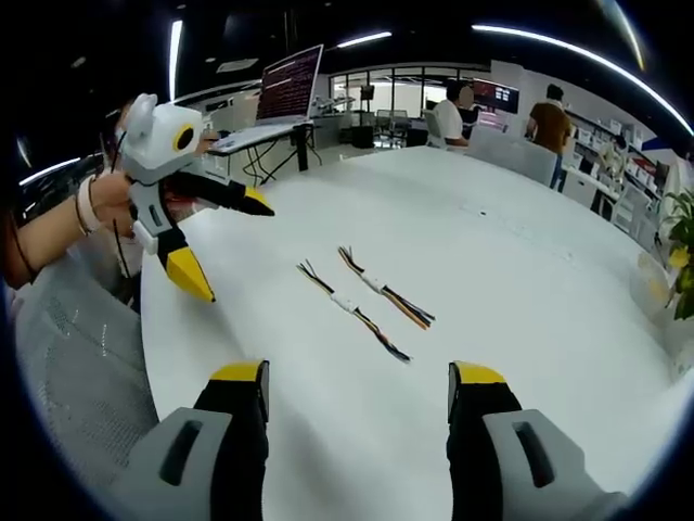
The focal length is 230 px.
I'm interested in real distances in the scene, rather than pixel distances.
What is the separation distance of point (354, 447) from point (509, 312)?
0.216 metres

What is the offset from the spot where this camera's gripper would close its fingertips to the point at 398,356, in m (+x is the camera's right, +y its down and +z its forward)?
(0.029, 0.027, 0.064)

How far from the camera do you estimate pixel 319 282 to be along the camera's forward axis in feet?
0.879

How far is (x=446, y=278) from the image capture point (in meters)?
0.268

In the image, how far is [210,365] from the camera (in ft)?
0.583

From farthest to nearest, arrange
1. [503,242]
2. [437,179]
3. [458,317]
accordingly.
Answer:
[437,179] → [503,242] → [458,317]

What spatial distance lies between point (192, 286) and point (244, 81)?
6317 millimetres

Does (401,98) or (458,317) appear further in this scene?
(401,98)

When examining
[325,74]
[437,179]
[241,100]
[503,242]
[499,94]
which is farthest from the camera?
[325,74]

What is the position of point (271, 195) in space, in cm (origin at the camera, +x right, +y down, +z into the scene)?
(-19.3, -16.2, 50.0)

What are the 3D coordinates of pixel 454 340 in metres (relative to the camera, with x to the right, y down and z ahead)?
(0.098, 0.073, 0.199)

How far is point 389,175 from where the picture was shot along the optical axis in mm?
586

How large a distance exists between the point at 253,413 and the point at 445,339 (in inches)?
7.32

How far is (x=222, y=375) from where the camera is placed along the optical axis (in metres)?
0.081

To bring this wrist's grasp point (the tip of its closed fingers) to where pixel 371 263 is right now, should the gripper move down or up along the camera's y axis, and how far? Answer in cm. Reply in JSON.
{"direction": "up", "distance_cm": 5.7}

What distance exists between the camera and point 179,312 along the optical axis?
22.7 cm

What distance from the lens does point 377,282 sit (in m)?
0.257

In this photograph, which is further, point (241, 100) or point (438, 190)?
point (241, 100)

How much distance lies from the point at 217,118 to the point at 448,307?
6085mm

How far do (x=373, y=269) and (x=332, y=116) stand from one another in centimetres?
523.3

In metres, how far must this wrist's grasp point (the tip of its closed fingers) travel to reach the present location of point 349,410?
0.066

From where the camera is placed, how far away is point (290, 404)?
15.7cm

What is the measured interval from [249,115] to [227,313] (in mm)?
5947

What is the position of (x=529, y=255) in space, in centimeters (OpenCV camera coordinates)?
(29.2, -1.5, 29.9)

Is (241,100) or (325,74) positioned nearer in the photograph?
(241,100)

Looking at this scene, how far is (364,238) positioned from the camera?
1.118 feet

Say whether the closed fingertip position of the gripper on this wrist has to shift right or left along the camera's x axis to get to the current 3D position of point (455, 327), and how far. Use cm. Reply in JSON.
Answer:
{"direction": "right", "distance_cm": 9.3}
